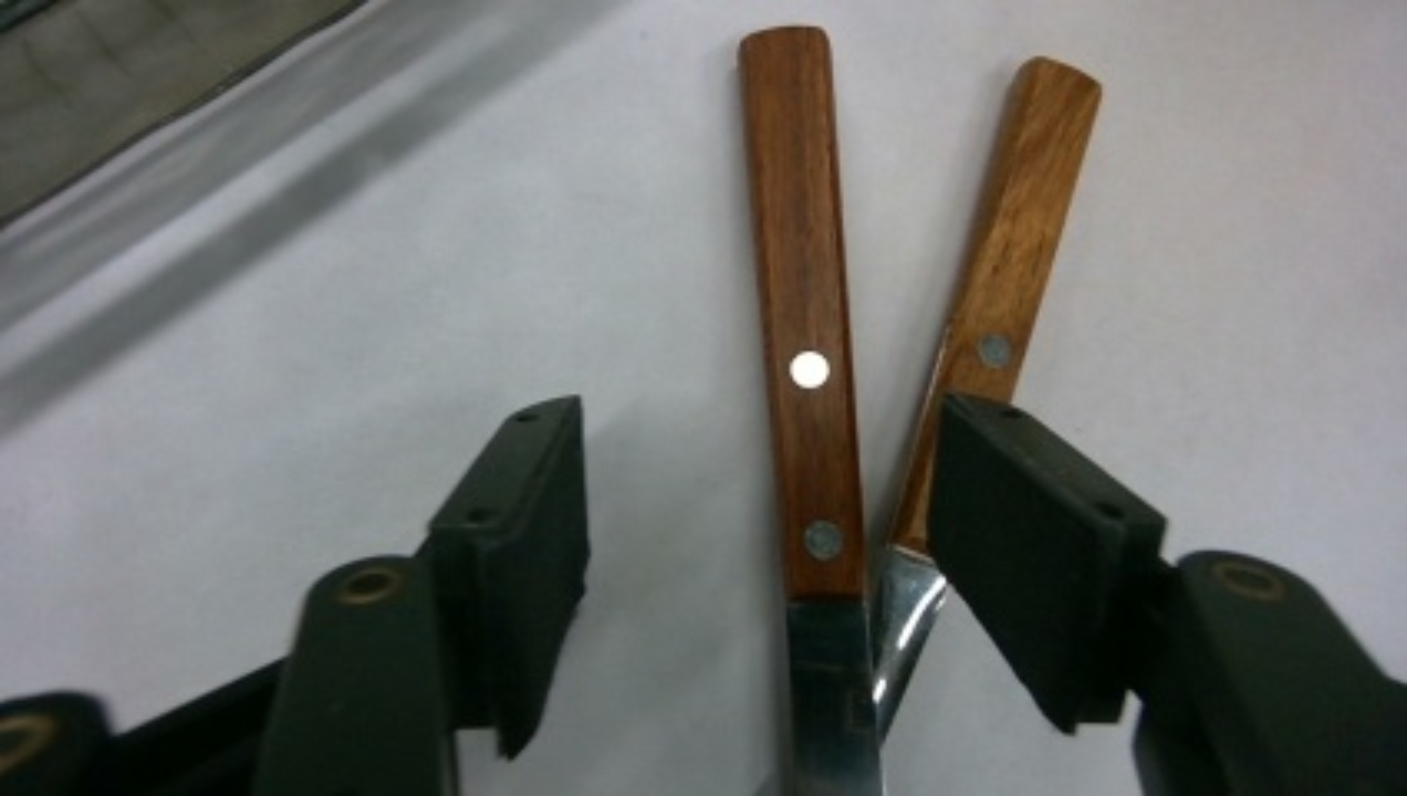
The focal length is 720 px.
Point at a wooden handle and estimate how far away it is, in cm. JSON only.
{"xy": [784, 58], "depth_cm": 12.4}
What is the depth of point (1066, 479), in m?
0.074
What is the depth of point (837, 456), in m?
0.117
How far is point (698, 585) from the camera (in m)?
0.122
